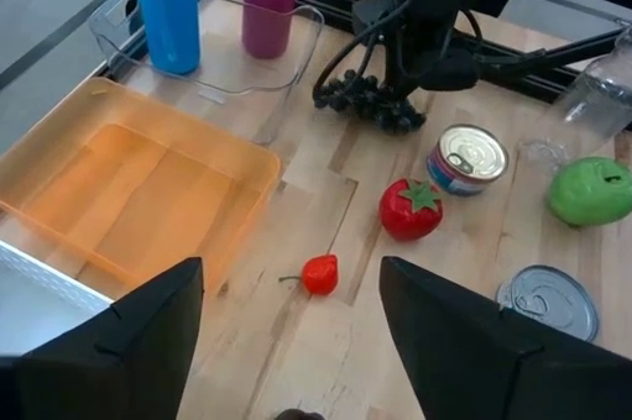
Query: Seen from the camera, would moving rightward make the gripper's sideways miss of the red tomato located at (409, 208) worse?
Result: No
Query: To grab the orange tray located at (135, 183), should the gripper move toward the right or left side of the image?
Result: Left
Query: Measuring the red tomato located at (409, 208)'s sideways offset from the gripper along the camera's left-to-right axis, is it positive or negative?
Result: Positive
